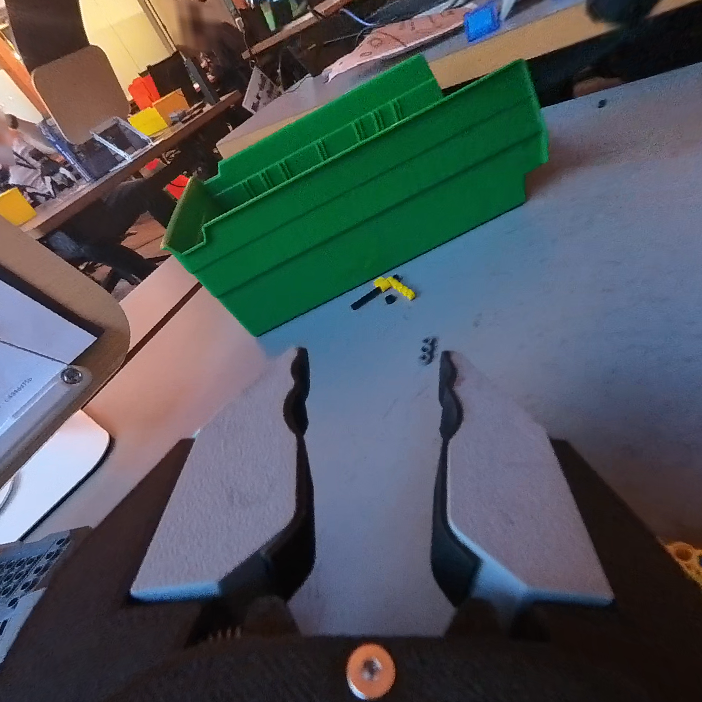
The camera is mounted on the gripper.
What is the depth value of the copper-coloured screw at [370, 664]? Give it in inches. Just the number. 2
What is the depth value of the tabletop at [649, 326]? Give it in inches. Just the number. 8
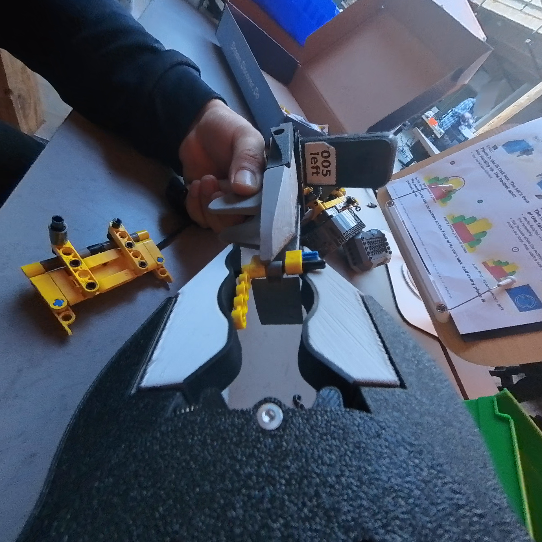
What is the depth value of the spot at pixel [237, 102]? Give it in inches. Just the number. 17
What is the depth value of the tabletop at [88, 181]? Give it in inches. Just the number. 8
